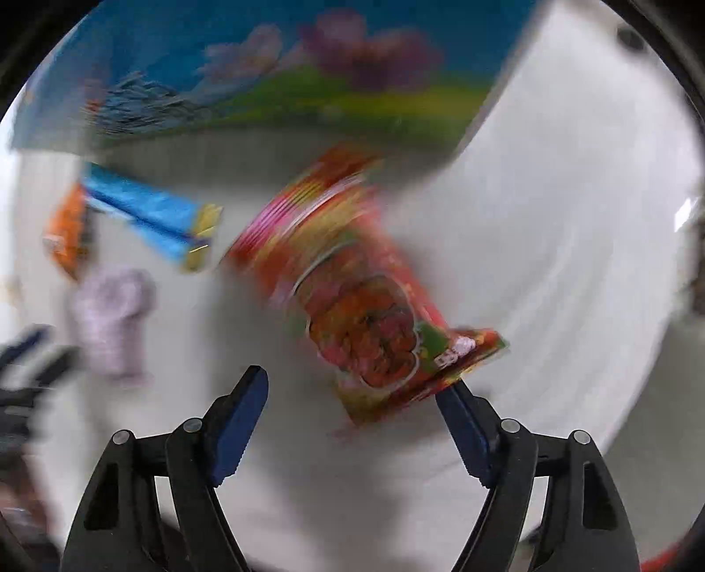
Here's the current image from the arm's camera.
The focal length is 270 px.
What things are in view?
A shiny red packet, a blue tube-like item with a gold end, a small orange item, a pale purple item, a box or panel with a flower picture, a white surface and black gripper fingers.

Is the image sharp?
No, it looks blurry, with visible motion blur on the objects.

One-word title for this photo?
Packet

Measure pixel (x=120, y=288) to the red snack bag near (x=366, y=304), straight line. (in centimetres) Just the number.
15.3

